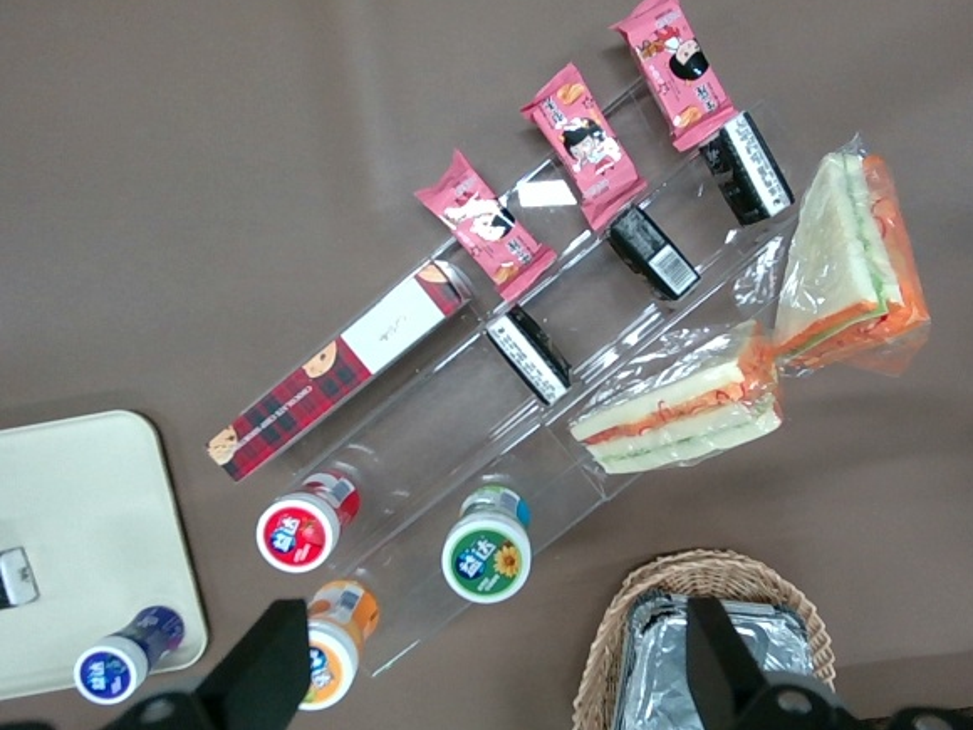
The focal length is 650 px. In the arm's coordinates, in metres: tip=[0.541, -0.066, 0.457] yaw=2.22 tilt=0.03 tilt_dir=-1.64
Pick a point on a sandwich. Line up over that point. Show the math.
Sandwich: pixel (710, 405)
Going straight down, the gripper lands at: (542, 404)
Gap right in the picture ≈ 0.101 m
Gap up in the picture ≈ 0.012 m
Picture right, in the arm's axes = (cos(yaw), sin(yaw)) = (cos(2.22), sin(2.22)) = (-0.605, 0.797)
Picture up, in the arm's axes = (-sin(yaw), cos(yaw)) = (-0.797, -0.605)
Move = gap right × picture right + gap up × picture up = 0.101 × (-0.605, 0.797) + 0.012 × (-0.797, -0.605) = (-0.071, 0.073) m
Target = tip + move = (0.541, -0.066) + (-0.071, 0.073) = (0.470, 0.007) m
Length of the move = √((-0.071)² + 0.073²) = 0.102 m
Lined up before moving (within 0.02 m)? 0.102 ≥ 0.02, so no
